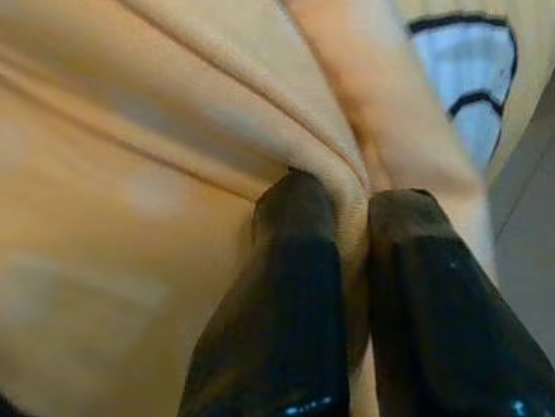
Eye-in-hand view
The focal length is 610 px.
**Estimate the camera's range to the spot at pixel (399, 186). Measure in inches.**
Estimated at 4.6 inches.

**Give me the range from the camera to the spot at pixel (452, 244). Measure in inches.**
The camera is 3.0 inches from the spot at pixel (452, 244).

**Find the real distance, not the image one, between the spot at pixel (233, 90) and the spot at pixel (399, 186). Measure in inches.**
Roughly 1.6 inches.

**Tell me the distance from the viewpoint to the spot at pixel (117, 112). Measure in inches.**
Approximately 3.9 inches.

